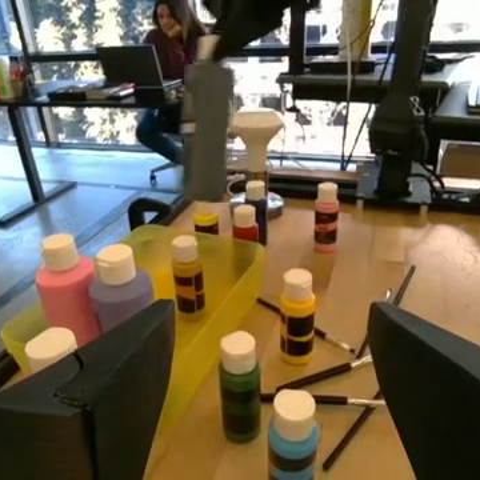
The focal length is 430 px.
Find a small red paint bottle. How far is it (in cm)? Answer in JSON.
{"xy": [246, 228], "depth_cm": 55.8}
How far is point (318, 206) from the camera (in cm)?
62.0
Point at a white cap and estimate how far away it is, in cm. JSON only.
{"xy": [294, 400], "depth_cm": 28.1}
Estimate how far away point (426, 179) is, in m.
0.793
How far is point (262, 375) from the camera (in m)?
0.437
